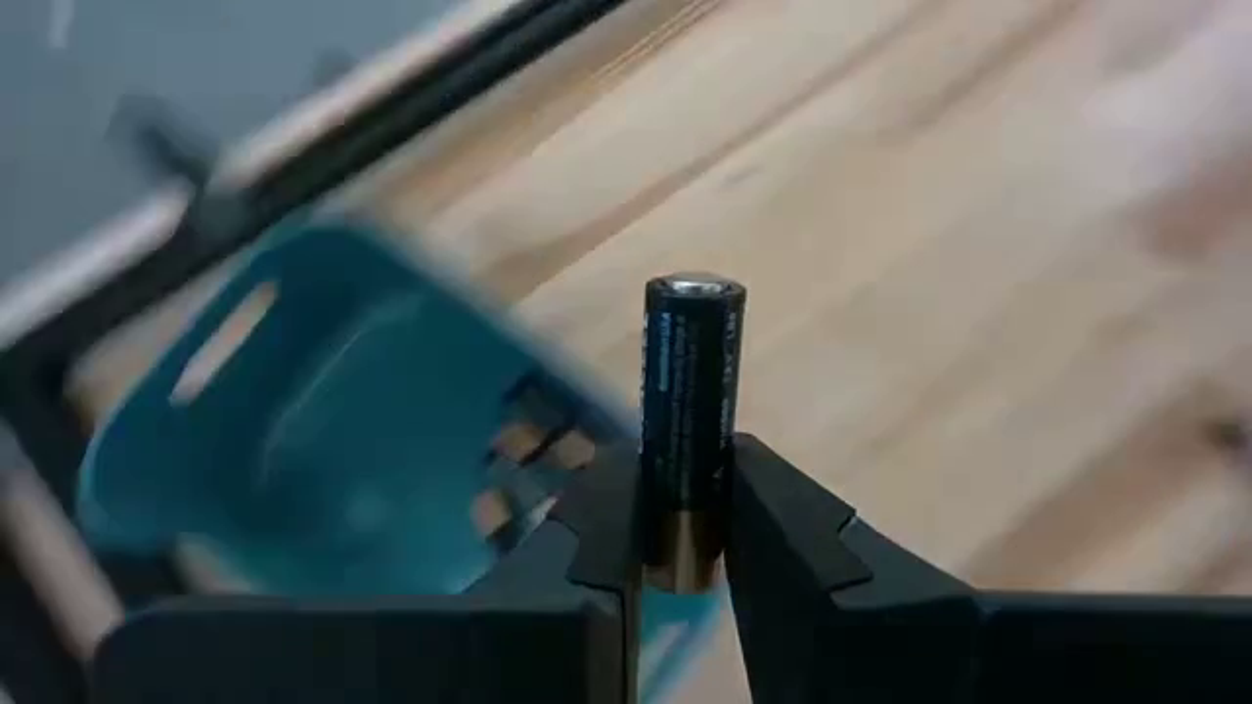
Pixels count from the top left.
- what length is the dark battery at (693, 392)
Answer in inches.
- 1.9 inches.
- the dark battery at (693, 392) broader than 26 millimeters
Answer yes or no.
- No.
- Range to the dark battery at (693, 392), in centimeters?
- 8.5 centimeters.
